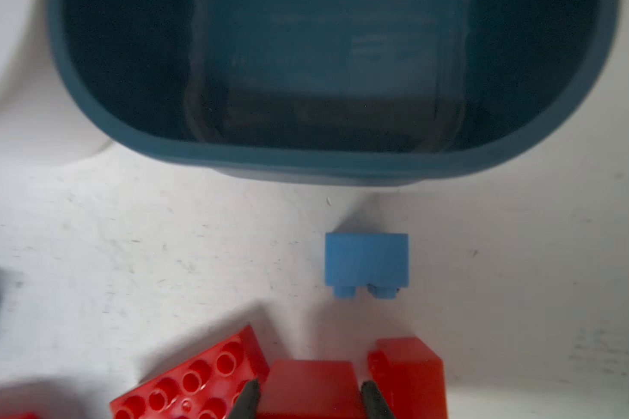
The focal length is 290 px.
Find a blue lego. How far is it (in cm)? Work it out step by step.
Position in the image: (367, 258)
Endpoints: (325, 265), (408, 266)
Size in the image = sqrt((408 - 325)^2 + (266 - 265)^2) = 83 px
Physical size: about 3.1 cm
Depth = focal length * physical size / size in the image = 290 * 3.1 / 83 = 10.8 cm
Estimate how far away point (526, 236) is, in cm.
13.5
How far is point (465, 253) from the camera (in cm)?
13.6
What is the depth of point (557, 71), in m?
0.085
